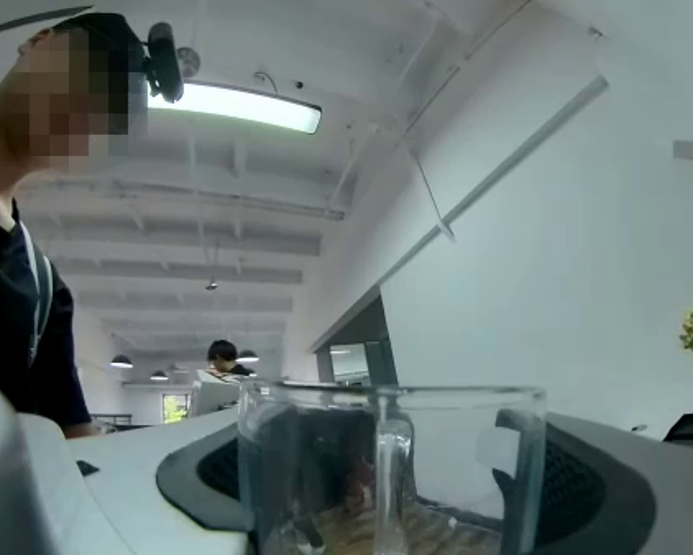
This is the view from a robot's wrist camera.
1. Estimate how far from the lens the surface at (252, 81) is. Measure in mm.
1554 mm.
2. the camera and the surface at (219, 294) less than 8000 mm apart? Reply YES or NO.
YES.
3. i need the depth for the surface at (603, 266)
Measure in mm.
675 mm.
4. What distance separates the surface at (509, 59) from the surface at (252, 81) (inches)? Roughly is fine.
69 in.
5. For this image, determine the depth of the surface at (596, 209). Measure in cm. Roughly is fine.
70 cm.
